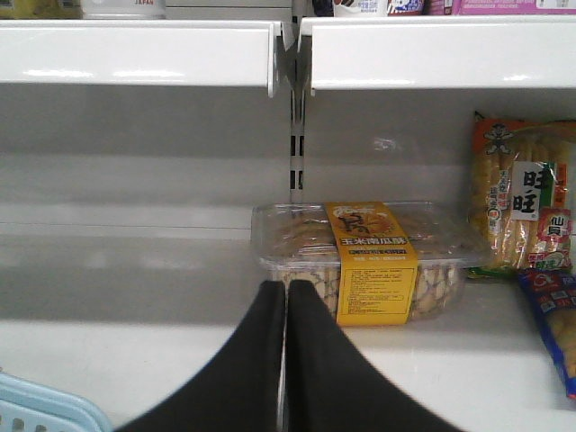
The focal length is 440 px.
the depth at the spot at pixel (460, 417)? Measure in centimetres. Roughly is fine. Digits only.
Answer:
37
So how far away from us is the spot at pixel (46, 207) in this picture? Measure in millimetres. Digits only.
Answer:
666
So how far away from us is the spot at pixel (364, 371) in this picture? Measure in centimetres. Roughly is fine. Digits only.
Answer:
8
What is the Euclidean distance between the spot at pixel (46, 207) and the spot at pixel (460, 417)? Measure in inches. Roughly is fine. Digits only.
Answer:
24
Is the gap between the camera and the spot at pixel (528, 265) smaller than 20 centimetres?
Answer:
No
